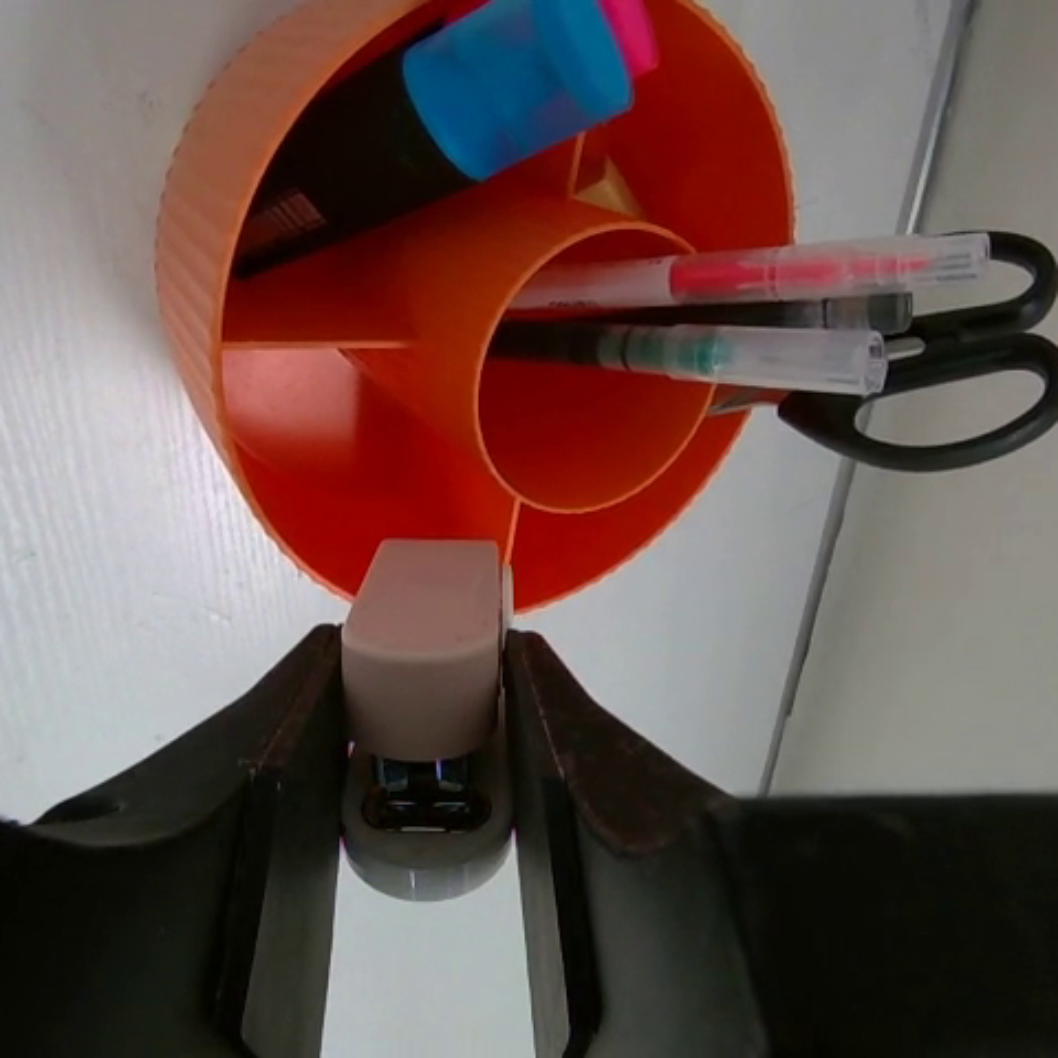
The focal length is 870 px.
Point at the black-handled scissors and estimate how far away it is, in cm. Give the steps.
Position in the image: (968, 342)
Opposite edges: (858, 460), (1055, 301)
Size in pixels = √((1055 − 858)² + (460 − 301)²) = 253 px
True size ≈ 5.5 cm
Depth = focal length × true size / size in pixels = 870 × 5.5 / 253 = 18.9 cm
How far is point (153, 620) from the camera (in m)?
0.289
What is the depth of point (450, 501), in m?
0.232
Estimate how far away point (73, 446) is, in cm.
25.0
